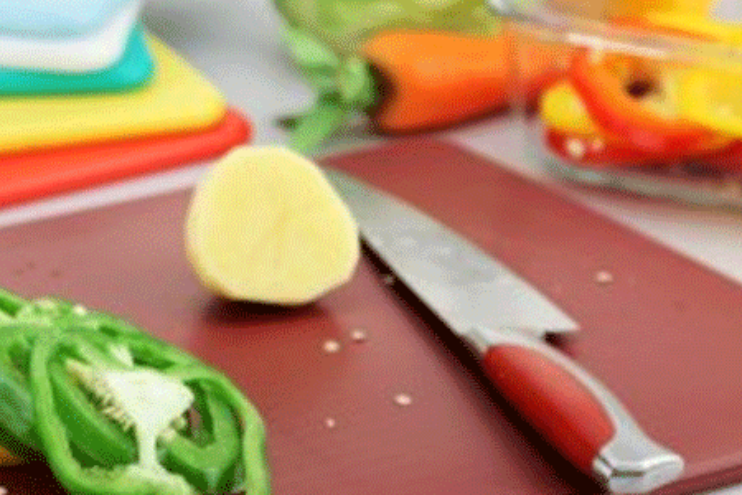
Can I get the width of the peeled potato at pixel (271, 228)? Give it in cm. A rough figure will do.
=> About 6 centimeters.
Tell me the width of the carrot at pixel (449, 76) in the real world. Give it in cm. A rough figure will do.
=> About 4 centimeters.
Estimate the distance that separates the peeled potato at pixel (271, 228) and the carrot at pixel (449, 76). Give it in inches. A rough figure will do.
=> About 9 inches.
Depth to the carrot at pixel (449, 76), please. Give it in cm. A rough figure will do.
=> About 172 centimeters.
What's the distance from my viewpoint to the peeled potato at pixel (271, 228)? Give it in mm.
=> About 1507 millimeters.
